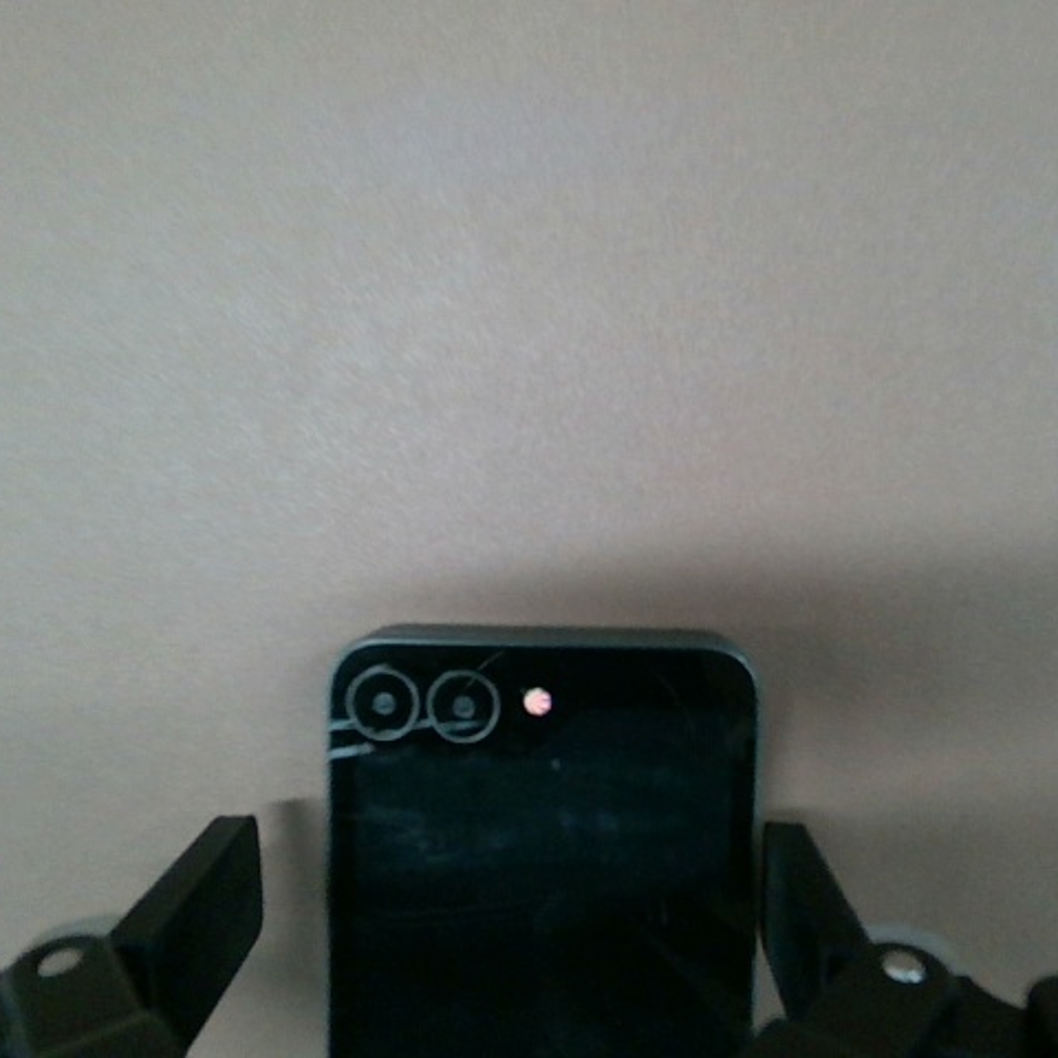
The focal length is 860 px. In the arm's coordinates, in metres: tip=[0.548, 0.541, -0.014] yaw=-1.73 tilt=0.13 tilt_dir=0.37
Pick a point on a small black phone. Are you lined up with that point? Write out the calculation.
Small black phone: pixel (543, 838)
Spot straight below the gripper: (518, 842)
Error right in the picture ≈ 0.007 m
Error up in the picture ≈ 0.009 m
Picture right, in the arm's axes = (cos(yaw), sin(yaw)) = (cos(-1.73), sin(-1.73)) = (-0.159, -0.987)
Picture up, in the arm's axes = (-sin(yaw), cos(yaw)) = (0.987, -0.159)
Move = error right × picture right + error up × picture up = 0.007 × (-0.159, -0.987) + 0.009 × (0.987, -0.159) = (0.008, -0.008) m
New position = tip + move = (0.548, 0.541) + (0.008, -0.008) = (0.556, 0.533) m
Distance to move = √(0.008² + (-0.008)²) = 0.011 m
Lined up (within 0.02 m)? 0.011 < 0.02, so yes
